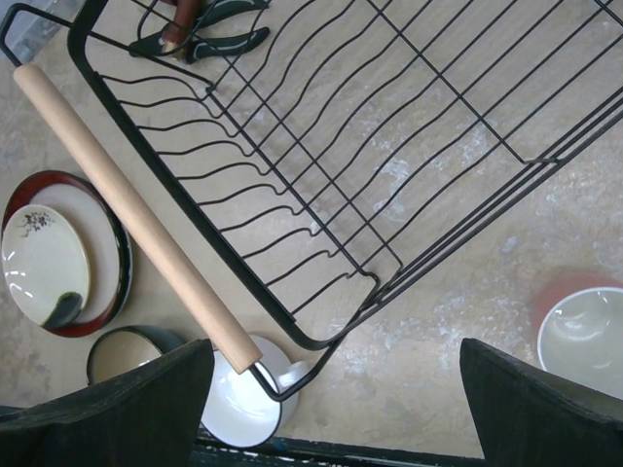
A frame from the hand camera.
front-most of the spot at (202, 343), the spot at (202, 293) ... the spot at (202, 343)
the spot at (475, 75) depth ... 355 mm
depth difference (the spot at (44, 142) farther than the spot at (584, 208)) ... 231 mm
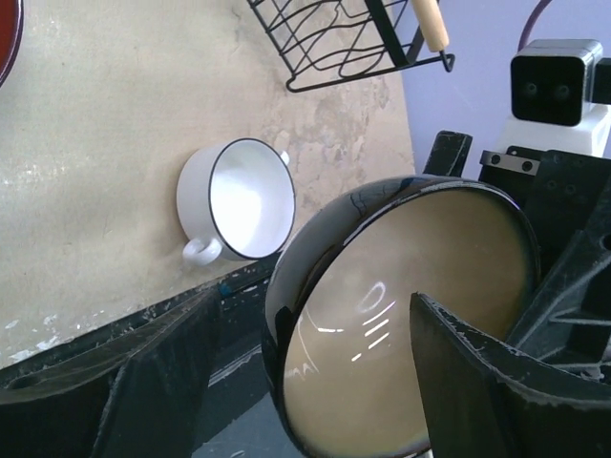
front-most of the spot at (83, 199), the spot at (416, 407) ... the spot at (416, 407)
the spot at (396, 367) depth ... 175 mm
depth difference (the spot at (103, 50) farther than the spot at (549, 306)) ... 154 mm
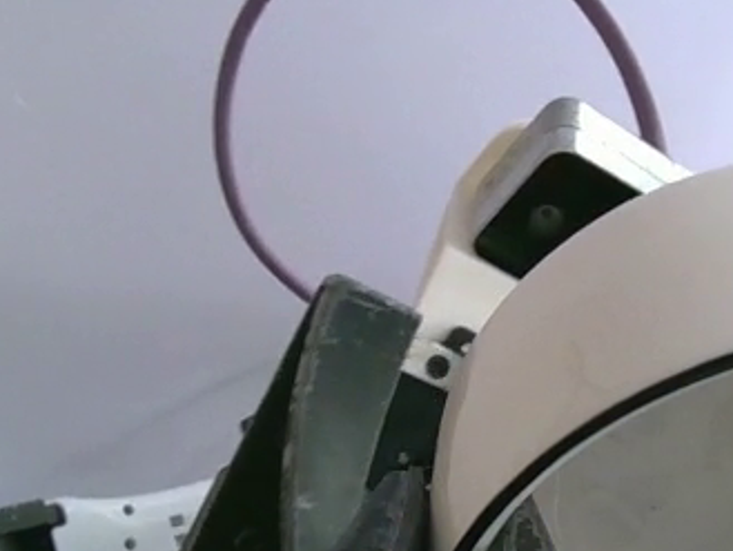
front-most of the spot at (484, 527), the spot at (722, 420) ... the spot at (484, 527)
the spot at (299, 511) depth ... 193 mm
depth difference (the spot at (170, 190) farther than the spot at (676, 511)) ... 582 mm
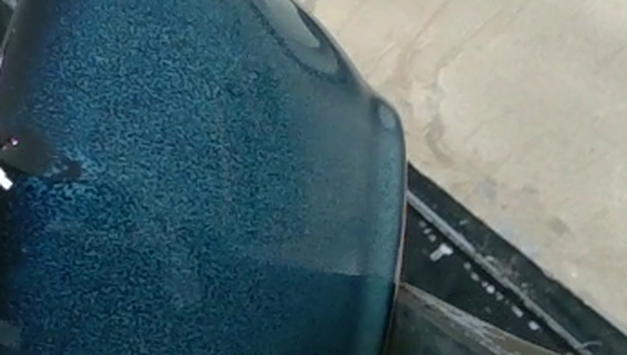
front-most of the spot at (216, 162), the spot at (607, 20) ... the spot at (216, 162)
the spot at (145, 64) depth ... 113 mm
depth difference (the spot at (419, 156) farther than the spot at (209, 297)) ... 290 mm
